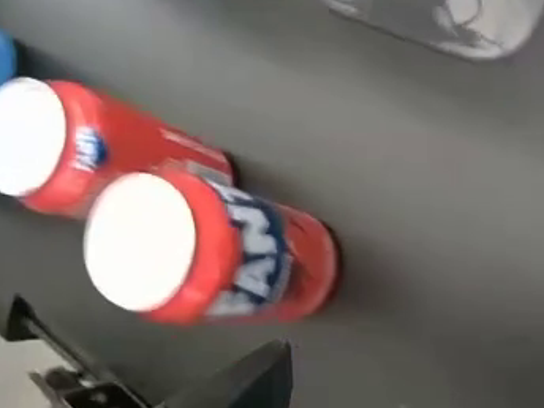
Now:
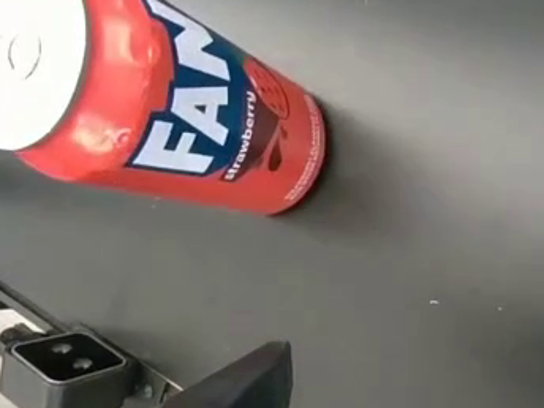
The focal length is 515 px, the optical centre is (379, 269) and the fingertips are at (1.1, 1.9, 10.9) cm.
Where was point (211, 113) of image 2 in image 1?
[260, 279]
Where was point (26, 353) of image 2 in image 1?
[70, 400]
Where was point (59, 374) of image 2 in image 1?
out of view
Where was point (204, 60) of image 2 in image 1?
[261, 243]
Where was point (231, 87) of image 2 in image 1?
[277, 257]
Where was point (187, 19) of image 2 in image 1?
[252, 212]
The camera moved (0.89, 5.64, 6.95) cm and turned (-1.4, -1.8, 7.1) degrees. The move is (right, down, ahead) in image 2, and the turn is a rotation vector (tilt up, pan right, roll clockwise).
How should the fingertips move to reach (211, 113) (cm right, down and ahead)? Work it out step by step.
Same point in image 1: (260, 279)
Lens distortion: small
Corrected for the turn = (260, 279) rotated by (1.4, 1.8, -7.1) degrees = (278, 280)
Shift in y = 280 - 113 = 167 px
Pixels from centre = 280 - 269 = 11 px
Depth = (focal length * move down - pixels from centre * move ahead) / shift = (515 * 5.64 - 11 * 6.95) / 167 = (2904.6 - 76.45) / 167 = 2828.15 / 167 = 16.9 cm
Right of the camera = (x - centre x) * depth / focal length = (211 - 379) * 16.9 / 515 = -5.5 cm
Down from the camera = (y - centre y) * depth / focal length = (113 - 269) * 16.9 / 515 = -5.1 cm
Offset = (right, down, depth) - fingertips = (-5.5, -5.1, 16.9) - (1.1, 1.9, 10.9) = (-6.6, -7.0, 6.0) cm
Between the fingers? no
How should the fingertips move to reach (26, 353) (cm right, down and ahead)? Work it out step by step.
Same point in image 1: (70, 400)
Lens distortion: small
Corrected for the turn = (70, 400) rotated by (1.4, 1.8, -7.1) degrees = (111, 420)
Shift in x = 111 - 26 = 85 px
Pixels from centre = 111 - 379 = -268 px
Depth = (focal length * move right - pixels from centre * move ahead) / shift = (515 * 0.89 - (-268) * 6.95) / 85 = (458.35 - (-1862.6)) / 85 = 2320.95 / 85 = 27.3 cm
Right of the camera ≈ -19.0 cm
Down from the camera ≈ 4.5 cm
Offset = (right, down, depth) - fingertips = (-19.0, 4.5, 27.3) - (1.1, 1.9, 10.9) = (-20.1, 2.6, 16.4) cm
Between the fingers? no
